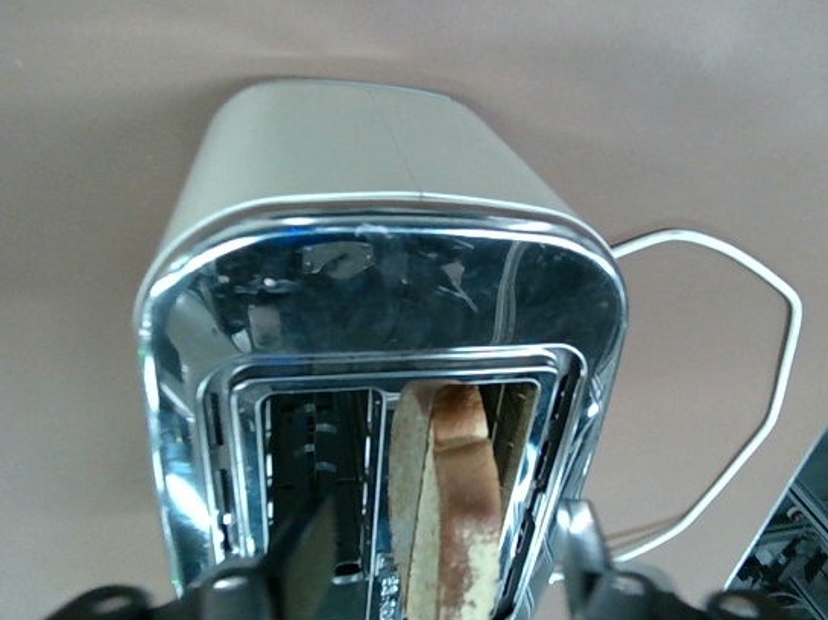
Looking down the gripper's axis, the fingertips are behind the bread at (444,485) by 16 mm.
